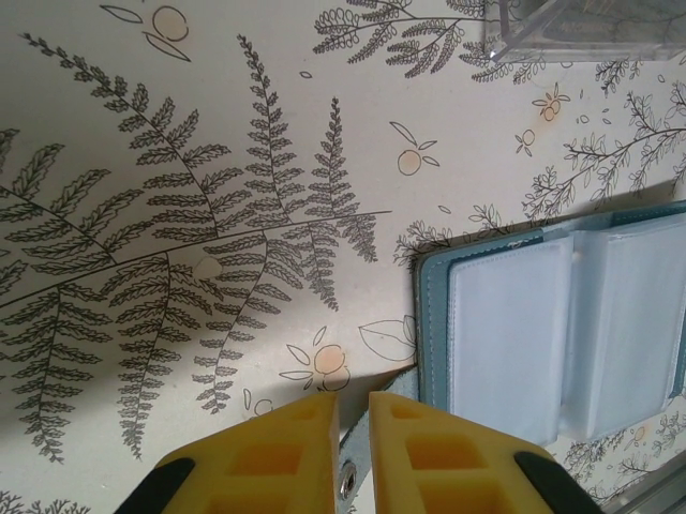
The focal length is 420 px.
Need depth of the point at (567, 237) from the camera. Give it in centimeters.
Maybe 16.2 cm.
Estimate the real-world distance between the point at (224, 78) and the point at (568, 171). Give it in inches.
~5.2 in
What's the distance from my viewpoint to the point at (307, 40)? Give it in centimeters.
10.8 cm from the camera.
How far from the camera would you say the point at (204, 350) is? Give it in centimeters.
11.4 cm.
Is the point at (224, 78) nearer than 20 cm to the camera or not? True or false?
true
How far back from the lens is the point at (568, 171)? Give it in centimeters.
I'd say 16.4 cm.
